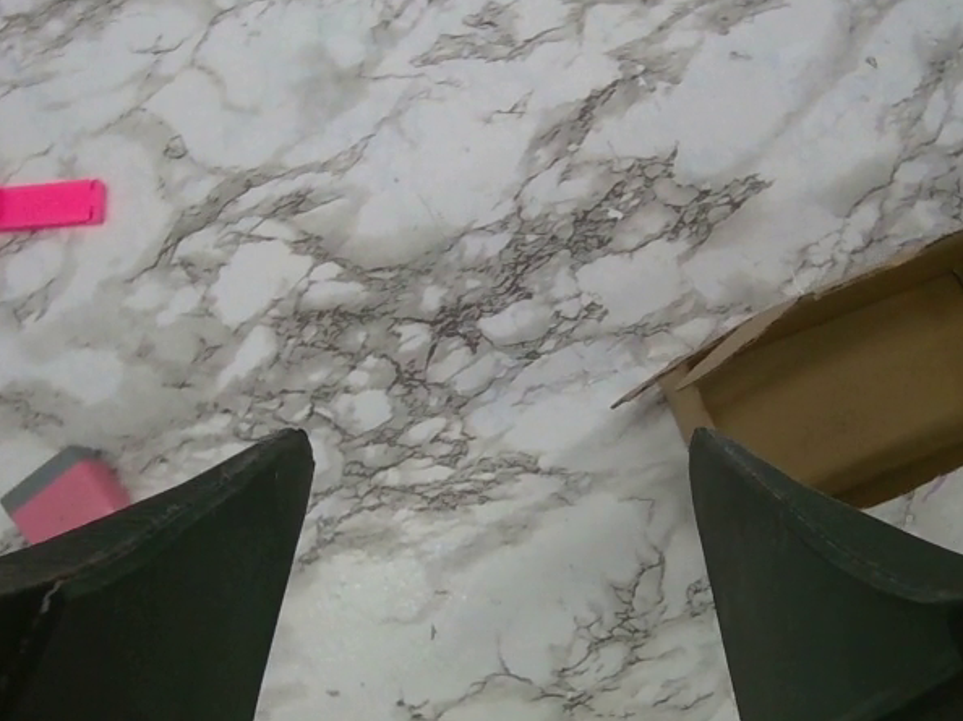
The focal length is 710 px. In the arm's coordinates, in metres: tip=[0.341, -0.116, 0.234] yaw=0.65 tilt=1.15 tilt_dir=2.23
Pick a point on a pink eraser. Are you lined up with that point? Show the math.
Pink eraser: at (68, 493)
Where the gripper would land, going straight down: (519, 510)
Error right in the image: about -0.219 m
Error up in the image: about 0.007 m
Image right, in the arm's axes = (cos(yaw), sin(yaw)) = (cos(0.65), sin(0.65)) = (0.796, 0.605)
Image up, in the arm's axes = (-sin(yaw), cos(yaw)) = (-0.605, 0.796)
Move = error right * image right + error up * image up = -0.219 * (0.796, 0.605) + 0.007 * (-0.605, 0.796) = (-0.179, -0.127) m
Goal = tip + move = (0.341, -0.116) + (-0.179, -0.127) = (0.162, -0.243) m
Distance to move = sqrt((-0.179)^2 + (-0.127)^2) = 0.219 m
Lined up (within 0.02 m)? 0.219 >= 0.02, so no
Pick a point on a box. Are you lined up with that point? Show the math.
Box: at (918, 365)
Where the gripper would land, going straight down: (519, 510)
Error right in the image: about 0.215 m
Error up in the image: about 0.074 m
Image right, in the arm's axes = (cos(yaw), sin(yaw)) = (cos(0.65), sin(0.65)) = (0.796, 0.605)
Image up, in the arm's axes = (-sin(yaw), cos(yaw)) = (-0.605, 0.796)
Move = error right * image right + error up * image up = 0.215 * (0.796, 0.605) + 0.074 * (-0.605, 0.796) = (0.126, 0.189) m
Goal = tip + move = (0.341, -0.116) + (0.126, 0.189) = (0.467, 0.073) m
Distance to move = sqrt(0.126^2 + 0.189^2) = 0.227 m
Lined up (within 0.02 m)? 0.227 >= 0.02, so no
